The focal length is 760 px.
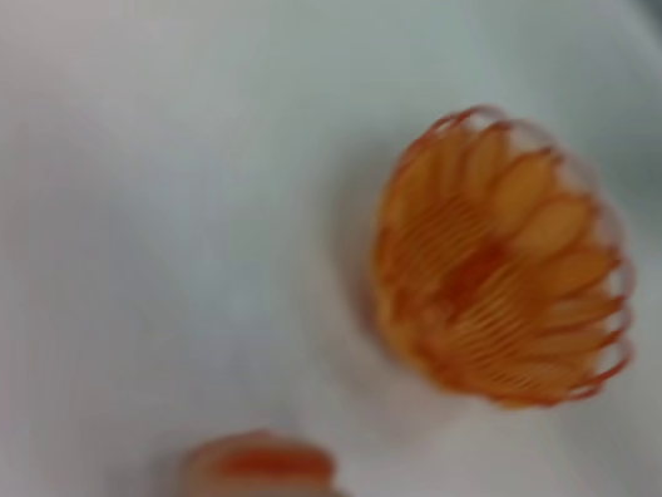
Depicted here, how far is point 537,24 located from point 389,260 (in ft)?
1.020

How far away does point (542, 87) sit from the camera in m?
0.521

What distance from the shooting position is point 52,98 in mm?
298

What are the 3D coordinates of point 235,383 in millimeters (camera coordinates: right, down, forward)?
(-36, 50, 286)

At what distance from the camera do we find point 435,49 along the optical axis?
1.537ft

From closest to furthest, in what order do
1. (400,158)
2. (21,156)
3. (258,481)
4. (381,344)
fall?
(258,481)
(21,156)
(381,344)
(400,158)

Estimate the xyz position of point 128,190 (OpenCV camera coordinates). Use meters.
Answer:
(-0.079, -0.023, 0.298)

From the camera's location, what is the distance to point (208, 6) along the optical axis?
37.2 cm

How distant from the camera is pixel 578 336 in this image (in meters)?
0.362

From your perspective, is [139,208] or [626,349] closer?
[139,208]

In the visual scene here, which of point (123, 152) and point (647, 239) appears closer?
point (123, 152)

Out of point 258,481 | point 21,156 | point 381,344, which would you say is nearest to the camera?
point 258,481

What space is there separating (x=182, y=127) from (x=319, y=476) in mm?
162

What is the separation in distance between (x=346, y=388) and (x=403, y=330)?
35 millimetres

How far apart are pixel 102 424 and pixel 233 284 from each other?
0.077 meters

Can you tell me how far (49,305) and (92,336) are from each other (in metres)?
0.017

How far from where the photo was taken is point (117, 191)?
29.5 centimetres

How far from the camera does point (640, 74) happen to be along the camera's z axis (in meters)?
0.620

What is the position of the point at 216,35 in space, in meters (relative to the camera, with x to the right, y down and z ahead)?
(-0.055, -0.101, 0.365)

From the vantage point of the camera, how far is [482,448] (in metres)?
0.339

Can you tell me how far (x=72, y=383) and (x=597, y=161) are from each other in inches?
15.19

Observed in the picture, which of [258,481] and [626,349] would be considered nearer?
[258,481]

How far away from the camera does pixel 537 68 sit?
1.735 feet
